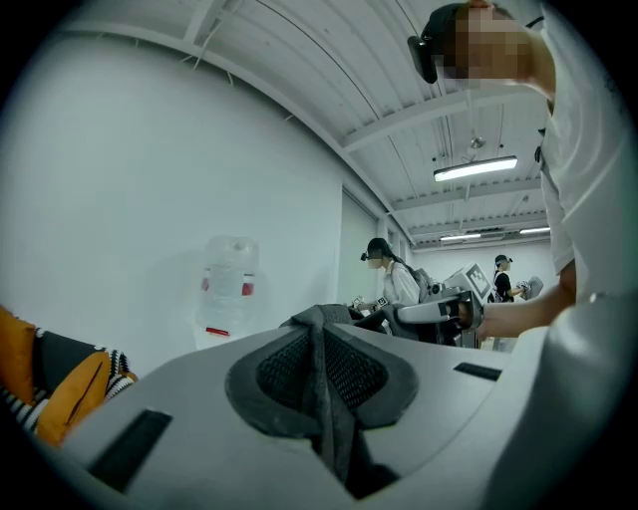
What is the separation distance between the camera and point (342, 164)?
2011 mm

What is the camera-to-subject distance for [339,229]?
1.742 meters

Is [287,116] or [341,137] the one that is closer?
[287,116]

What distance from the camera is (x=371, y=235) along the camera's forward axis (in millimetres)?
2814

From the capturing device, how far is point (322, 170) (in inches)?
63.81

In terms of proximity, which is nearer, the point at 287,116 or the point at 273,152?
the point at 273,152

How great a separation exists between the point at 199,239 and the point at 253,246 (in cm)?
35.0

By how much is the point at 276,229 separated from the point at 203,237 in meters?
0.513

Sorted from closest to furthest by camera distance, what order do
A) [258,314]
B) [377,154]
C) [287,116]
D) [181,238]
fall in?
[181,238] → [258,314] → [287,116] → [377,154]

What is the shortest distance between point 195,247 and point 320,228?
1078mm

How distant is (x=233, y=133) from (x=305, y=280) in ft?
4.347

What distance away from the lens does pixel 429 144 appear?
147.6cm

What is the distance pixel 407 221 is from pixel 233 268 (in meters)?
4.391

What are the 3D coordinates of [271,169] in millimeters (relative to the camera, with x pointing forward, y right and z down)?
(1123, -376, -676)

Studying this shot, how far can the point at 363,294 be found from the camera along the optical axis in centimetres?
232.8

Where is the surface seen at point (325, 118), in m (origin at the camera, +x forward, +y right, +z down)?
(1.407, 0.096, -1.558)

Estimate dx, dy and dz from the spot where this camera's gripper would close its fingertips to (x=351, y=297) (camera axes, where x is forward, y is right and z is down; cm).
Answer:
(193.2, 47.3, 59.4)

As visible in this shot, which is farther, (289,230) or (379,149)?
(379,149)

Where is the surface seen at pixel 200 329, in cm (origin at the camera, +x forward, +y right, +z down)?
(53.9, -53.0, 35.5)

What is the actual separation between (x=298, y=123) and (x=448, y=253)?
5.457m

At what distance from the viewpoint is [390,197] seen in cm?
286.7

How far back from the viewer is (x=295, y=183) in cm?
130.2

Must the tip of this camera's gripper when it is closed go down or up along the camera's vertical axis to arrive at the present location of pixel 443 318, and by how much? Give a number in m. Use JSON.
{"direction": "down", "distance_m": 0.039}

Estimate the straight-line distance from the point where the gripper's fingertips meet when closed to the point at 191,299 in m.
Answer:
0.917

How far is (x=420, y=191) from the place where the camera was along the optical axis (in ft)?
8.143

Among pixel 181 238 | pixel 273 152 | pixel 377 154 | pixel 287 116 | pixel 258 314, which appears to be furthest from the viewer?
pixel 377 154

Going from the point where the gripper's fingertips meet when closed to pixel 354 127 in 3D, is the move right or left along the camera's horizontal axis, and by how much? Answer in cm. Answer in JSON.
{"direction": "right", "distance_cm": 44.2}
